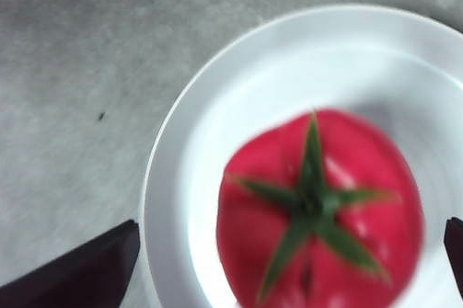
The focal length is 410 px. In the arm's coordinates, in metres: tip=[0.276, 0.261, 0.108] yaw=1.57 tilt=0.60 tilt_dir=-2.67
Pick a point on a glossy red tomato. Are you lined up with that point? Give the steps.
Glossy red tomato: at (319, 219)
Going straight down, the gripper lands at: (304, 230)
Gap right in the image: about 0.005 m
Gap up in the image: about 0.004 m
Image right, in the arm's axes = (cos(yaw), sin(yaw)) = (cos(1.57), sin(1.57)) = (0.001, 1.000)
Image up, in the arm's axes = (-sin(yaw), cos(yaw)) = (-1.000, 0.001)
Move = gap right * image right + gap up * image up = 0.005 * (0.001, 1.000) + 0.004 * (-1.000, 0.001) = (-0.004, 0.005) m
New position = tip + move = (0.276, 0.261) + (-0.004, 0.005) = (0.272, 0.266) m
Distance to move = sqrt((-0.004)^2 + 0.005^2) = 0.006 m
Lined up (within 0.02 m)? 0.006 < 0.02, so yes
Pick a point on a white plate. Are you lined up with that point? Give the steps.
White plate: at (220, 97)
Going straight down, the gripper lands at: (304, 230)
Gap right in the image: about -0.057 m
Gap up in the image: about 0.060 m
Image right, in the arm's axes = (cos(yaw), sin(yaw)) = (cos(1.57), sin(1.57)) = (0.001, 1.000)
Image up, in the arm's axes = (-sin(yaw), cos(yaw)) = (-1.000, 0.001)
Move = gap right * image right + gap up * image up = -0.057 * (0.001, 1.000) + 0.060 * (-1.000, 0.001) = (-0.060, -0.057) m
New position = tip + move = (0.276, 0.261) + (-0.060, -0.057) = (0.216, 0.204) m
Distance to move = sqrt((-0.060)^2 + (-0.057)^2) = 0.083 m
Lined up (within 0.02 m)? 0.083 >= 0.02, so no
